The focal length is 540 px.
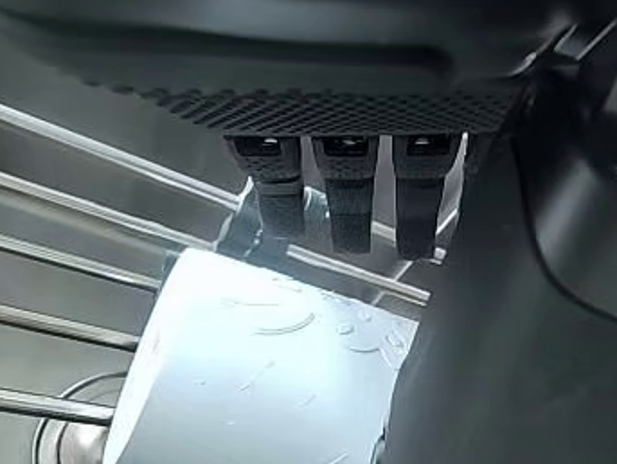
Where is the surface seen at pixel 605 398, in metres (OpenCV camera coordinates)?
(0.035, 0.020, 0.061)

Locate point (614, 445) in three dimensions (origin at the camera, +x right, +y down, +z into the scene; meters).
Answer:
(0.038, 0.027, 0.063)

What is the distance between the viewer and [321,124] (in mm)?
87

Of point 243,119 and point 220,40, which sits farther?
point 243,119

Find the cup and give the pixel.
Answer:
[259,400]

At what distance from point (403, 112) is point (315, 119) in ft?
0.050

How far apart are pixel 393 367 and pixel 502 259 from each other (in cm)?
7.9

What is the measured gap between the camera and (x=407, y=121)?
3.16 inches

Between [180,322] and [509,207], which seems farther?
[180,322]

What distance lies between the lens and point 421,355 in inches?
3.19

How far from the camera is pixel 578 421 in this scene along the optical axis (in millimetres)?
63

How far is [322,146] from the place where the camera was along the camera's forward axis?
0.128m

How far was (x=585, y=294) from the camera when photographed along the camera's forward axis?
56 millimetres

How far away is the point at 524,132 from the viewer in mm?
63

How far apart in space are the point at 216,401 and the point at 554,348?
97 millimetres

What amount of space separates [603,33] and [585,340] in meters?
0.034

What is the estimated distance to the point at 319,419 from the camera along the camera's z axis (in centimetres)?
13.4

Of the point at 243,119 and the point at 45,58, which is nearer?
the point at 45,58
